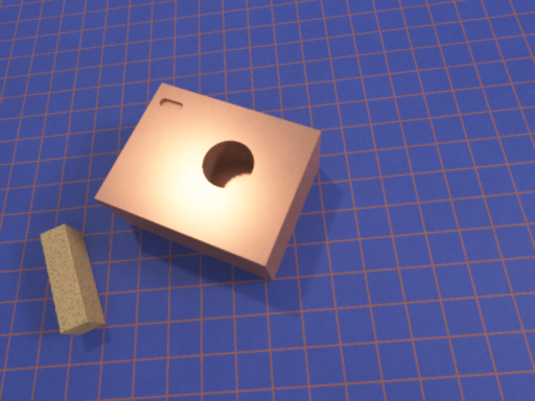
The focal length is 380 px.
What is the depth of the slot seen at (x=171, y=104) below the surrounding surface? 0.003 meters
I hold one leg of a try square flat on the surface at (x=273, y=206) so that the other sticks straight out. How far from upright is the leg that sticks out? 0°
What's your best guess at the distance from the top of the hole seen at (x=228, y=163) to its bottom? 0.031 meters
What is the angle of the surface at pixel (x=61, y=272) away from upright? 90°
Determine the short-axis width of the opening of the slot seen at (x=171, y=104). 0.007 meters
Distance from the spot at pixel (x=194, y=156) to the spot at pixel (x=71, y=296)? 0.131 meters
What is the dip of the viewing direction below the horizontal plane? 69°
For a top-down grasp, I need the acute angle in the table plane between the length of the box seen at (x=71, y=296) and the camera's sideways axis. 66°
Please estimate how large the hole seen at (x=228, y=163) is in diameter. 0.036 meters
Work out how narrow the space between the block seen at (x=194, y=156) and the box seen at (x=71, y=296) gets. 0.039 meters
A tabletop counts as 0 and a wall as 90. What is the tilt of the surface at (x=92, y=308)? 90°
